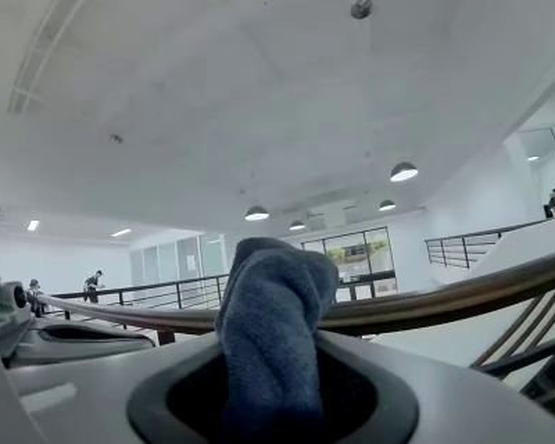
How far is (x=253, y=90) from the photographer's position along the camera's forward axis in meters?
2.898

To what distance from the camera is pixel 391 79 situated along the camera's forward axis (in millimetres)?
2798

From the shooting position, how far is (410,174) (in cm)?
328.2

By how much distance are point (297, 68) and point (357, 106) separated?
1392 mm

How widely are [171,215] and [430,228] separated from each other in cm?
762.1

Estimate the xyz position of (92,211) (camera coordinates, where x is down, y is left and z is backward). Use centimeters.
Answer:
(-18.6, 292.0, -270.6)

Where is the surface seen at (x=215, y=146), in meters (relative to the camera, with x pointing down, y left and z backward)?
(-1.518, 1.233, -4.014)

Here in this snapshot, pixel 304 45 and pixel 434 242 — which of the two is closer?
pixel 304 45

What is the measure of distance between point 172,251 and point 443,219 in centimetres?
857.9

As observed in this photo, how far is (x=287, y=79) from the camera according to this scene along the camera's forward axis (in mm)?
2787

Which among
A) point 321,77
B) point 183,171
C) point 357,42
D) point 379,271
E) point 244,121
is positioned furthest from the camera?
point 379,271

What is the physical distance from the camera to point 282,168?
5.218 meters

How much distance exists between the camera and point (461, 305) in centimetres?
32.3

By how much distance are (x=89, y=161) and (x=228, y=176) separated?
10.159ft

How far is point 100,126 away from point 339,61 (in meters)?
3.772

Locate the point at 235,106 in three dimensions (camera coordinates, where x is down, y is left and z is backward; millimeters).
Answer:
(-1868, 680, -3133)

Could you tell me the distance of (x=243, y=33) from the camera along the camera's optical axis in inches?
78.23

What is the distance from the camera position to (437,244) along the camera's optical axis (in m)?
5.640

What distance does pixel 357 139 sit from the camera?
4.333 meters

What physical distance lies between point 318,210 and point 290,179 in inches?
55.90

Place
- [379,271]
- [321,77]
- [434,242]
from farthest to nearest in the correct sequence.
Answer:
[379,271] → [434,242] → [321,77]

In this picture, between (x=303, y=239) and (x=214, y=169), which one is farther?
(x=303, y=239)

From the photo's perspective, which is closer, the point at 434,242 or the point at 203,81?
the point at 203,81
